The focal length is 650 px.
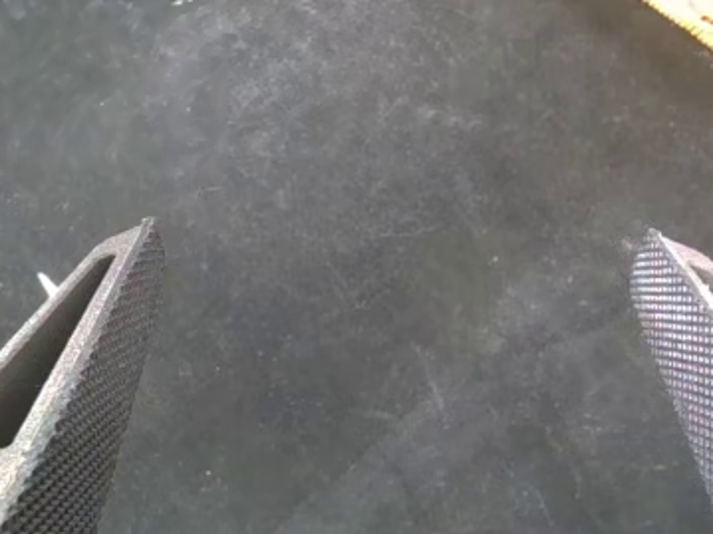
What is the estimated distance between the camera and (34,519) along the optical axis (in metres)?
0.077

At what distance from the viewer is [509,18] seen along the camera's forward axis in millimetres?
294

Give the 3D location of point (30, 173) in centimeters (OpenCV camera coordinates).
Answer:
(-14.4, -4.1, 28.3)

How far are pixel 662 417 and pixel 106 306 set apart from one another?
0.689 feet

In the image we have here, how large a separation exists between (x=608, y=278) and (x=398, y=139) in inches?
4.07

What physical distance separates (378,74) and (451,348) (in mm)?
126

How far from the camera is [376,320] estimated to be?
255 mm

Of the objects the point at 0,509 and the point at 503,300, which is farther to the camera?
the point at 503,300

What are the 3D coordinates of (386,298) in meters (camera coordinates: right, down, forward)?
(0.012, 0.013, 0.257)

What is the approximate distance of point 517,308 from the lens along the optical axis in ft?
0.830

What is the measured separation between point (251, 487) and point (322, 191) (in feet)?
0.399

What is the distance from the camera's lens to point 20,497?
74 mm

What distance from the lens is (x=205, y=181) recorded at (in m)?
0.278

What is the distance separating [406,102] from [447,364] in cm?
11.6

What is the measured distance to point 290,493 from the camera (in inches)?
9.30

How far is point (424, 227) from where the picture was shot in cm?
26.5

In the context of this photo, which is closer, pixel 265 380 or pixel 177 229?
pixel 265 380

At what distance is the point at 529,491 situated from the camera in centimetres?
23.2

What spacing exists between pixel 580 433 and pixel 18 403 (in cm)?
20.1

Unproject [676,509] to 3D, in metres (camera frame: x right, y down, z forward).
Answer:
(0.114, 0.086, 0.228)

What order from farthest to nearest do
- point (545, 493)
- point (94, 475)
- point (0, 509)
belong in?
point (545, 493) > point (94, 475) > point (0, 509)

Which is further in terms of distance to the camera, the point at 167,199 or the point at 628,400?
the point at 167,199

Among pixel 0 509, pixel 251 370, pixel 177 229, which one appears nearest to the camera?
pixel 0 509
